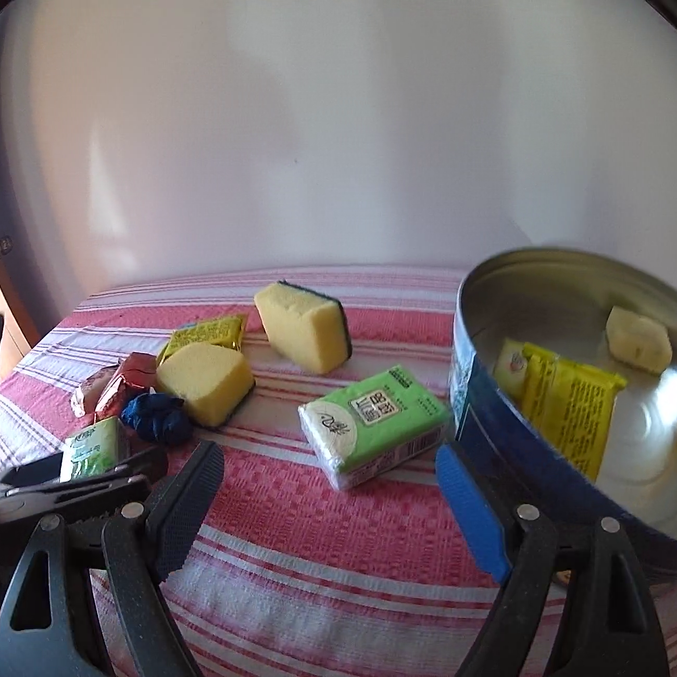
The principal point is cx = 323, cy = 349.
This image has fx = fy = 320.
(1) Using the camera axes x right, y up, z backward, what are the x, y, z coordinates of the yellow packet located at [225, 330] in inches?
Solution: (-3.3, 0.9, -9.9)
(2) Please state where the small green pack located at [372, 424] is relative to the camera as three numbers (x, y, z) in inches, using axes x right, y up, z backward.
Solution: (0.8, -1.2, -5.7)
